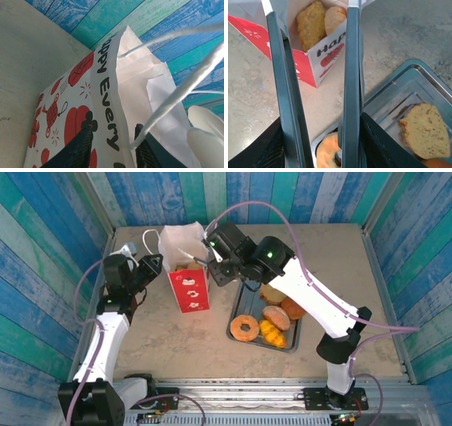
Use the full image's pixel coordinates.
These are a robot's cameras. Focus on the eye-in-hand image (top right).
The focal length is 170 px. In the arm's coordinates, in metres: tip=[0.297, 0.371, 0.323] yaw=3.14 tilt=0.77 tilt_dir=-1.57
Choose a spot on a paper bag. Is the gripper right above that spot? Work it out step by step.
Paper bag: pixel (327, 54)
Going straight down, the gripper lands at: (325, 115)
Gap right in the picture: about 0.005 m
Gap up in the picture: about 0.075 m
Picture right, in the arm's axes = (cos(yaw), sin(yaw)) = (cos(3.14), sin(3.14)) = (-1.000, 0.002)
Picture up, in the arm's axes = (-sin(yaw), cos(yaw)) = (-0.002, -1.000)
Move = gap right * picture right + gap up * picture up = 0.005 * (-1.000, 0.002) + 0.075 * (-0.002, -1.000) = (-0.005, -0.075) m
Target = tip + move = (0.297, 0.371) + (-0.005, -0.075) = (0.292, 0.296) m
Length of the move = sqrt((-0.005)^2 + (-0.075)^2) = 0.075 m
Lined up (within 0.02 m)? 0.075 >= 0.02, so no
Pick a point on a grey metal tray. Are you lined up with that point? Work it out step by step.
Grey metal tray: pixel (389, 95)
Going straight down, the gripper lands at: (325, 115)
Gap right in the picture: about 0.155 m
Gap up in the picture: about 0.043 m
Picture right, in the arm's axes = (cos(yaw), sin(yaw)) = (cos(3.14), sin(3.14)) = (-1.000, 0.002)
Picture up, in the arm's axes = (-sin(yaw), cos(yaw)) = (-0.002, -1.000)
Move = gap right * picture right + gap up * picture up = 0.155 * (-1.000, 0.002) + 0.043 * (-0.002, -1.000) = (-0.155, -0.043) m
Target = tip + move = (0.297, 0.371) + (-0.155, -0.043) = (0.142, 0.328) m
Length of the move = sqrt((-0.155)^2 + (-0.043)^2) = 0.161 m
Lined up (within 0.02 m)? 0.161 >= 0.02, so no
